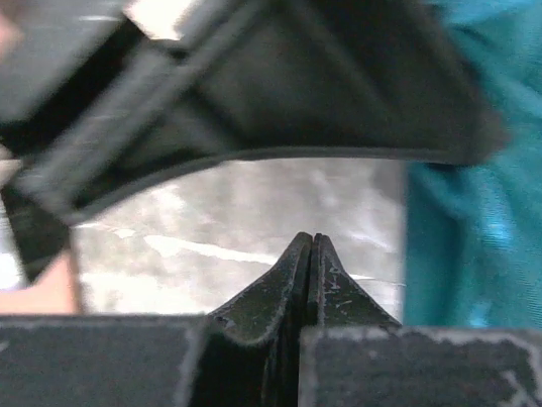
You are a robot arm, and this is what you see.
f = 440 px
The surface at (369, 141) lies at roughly 119 mm from the camera.
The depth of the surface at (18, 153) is 98 mm.
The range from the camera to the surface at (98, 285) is 311 mm.
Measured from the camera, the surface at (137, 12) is 87 mm away.
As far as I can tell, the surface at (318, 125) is 117 mm from the camera.
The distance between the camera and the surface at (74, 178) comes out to 109 mm.
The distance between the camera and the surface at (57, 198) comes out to 110 mm.
